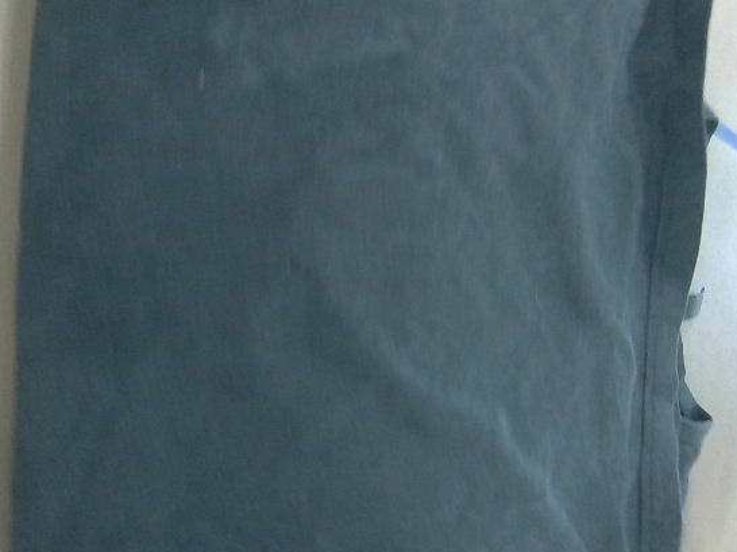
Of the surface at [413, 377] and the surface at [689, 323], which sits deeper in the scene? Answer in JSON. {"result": "surface at [689, 323]"}
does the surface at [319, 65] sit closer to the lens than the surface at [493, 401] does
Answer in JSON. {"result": true}
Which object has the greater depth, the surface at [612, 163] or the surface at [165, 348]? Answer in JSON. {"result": "surface at [612, 163]"}
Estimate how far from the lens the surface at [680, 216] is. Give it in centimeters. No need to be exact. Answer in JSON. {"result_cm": 36}
